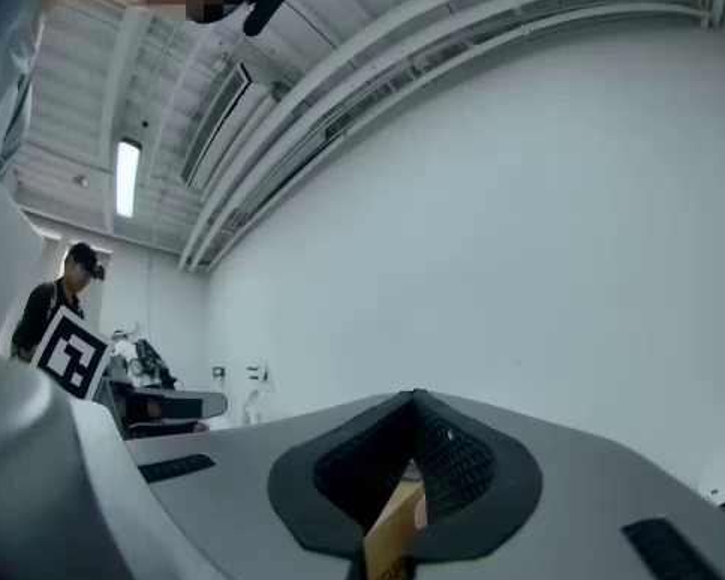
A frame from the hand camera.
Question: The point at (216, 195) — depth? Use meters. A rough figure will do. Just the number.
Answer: 1.86

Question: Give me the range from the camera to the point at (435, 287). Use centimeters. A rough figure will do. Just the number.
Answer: 86

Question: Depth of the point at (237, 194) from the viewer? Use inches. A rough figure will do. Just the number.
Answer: 74

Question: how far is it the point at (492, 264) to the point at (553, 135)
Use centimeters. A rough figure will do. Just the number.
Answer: 61

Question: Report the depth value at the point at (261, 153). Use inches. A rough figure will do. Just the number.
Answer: 62

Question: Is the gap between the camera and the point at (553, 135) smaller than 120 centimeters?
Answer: Yes.

